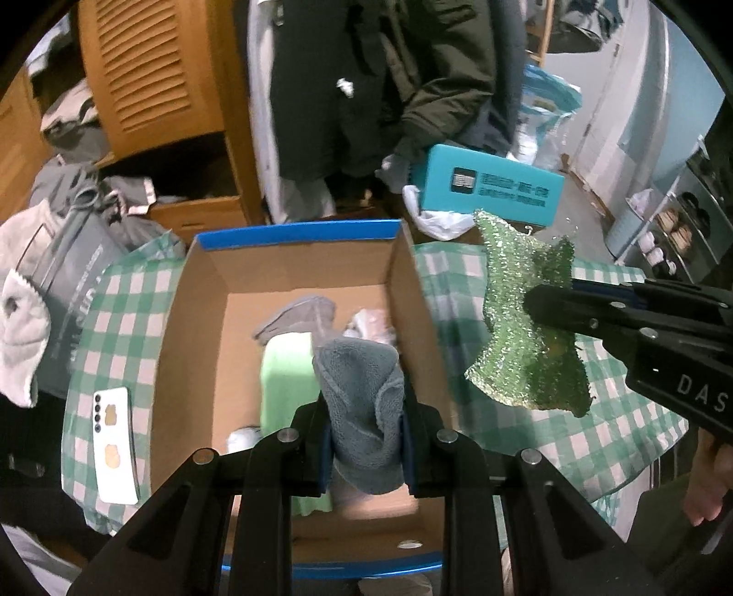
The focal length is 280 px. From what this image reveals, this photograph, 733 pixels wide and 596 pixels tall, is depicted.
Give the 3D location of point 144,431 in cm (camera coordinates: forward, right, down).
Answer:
(24.8, -28.0, 15.6)

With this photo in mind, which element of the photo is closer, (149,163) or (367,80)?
(367,80)

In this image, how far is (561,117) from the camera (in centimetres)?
37.0

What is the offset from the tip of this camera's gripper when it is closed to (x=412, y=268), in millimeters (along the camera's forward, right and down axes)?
(120, 43, -71)

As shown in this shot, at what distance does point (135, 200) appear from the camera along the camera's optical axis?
2.005 feet

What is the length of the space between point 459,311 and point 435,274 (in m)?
0.063

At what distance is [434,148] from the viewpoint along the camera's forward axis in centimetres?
44.3

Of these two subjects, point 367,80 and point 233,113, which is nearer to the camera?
point 367,80

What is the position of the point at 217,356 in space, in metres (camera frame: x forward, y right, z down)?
(0.303, -0.177, 0.058)

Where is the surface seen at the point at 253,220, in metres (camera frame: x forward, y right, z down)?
(0.775, -0.337, -0.266)

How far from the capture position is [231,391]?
28.5 centimetres

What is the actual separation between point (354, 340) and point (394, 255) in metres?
0.222

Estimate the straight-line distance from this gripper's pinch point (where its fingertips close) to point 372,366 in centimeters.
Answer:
3.4

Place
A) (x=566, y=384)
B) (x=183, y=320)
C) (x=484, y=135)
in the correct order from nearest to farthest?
(x=566, y=384), (x=183, y=320), (x=484, y=135)

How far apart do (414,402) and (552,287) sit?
8.4 centimetres

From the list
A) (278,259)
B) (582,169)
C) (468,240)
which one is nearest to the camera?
(278,259)

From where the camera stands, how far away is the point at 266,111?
0.454m

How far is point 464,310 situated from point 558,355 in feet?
0.753

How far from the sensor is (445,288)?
354 millimetres

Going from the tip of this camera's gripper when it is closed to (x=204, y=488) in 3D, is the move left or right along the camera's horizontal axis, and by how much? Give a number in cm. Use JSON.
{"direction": "left", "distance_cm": 4.1}

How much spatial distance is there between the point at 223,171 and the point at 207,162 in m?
0.096

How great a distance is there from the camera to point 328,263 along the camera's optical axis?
32.0 centimetres

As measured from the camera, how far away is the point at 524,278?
12.2cm

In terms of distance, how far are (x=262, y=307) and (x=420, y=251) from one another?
230 mm

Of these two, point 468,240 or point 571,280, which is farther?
point 468,240

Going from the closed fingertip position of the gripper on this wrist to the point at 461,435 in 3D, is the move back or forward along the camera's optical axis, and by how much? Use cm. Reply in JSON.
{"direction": "back", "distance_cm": 5.3}

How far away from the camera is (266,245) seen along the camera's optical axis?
284 millimetres
